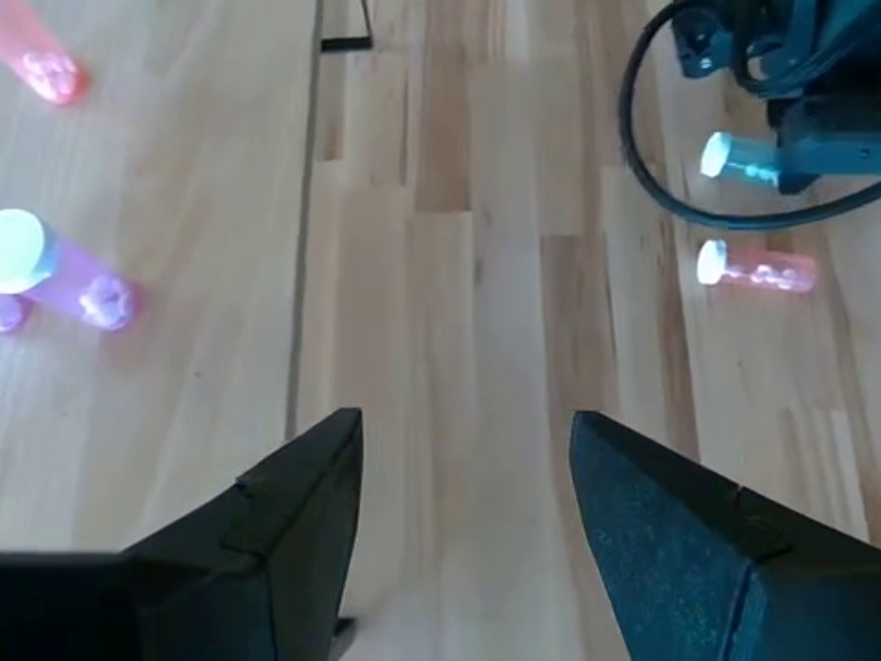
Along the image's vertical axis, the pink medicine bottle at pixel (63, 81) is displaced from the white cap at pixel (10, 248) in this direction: up.
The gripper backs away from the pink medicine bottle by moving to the right.
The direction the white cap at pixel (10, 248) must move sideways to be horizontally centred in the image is right.
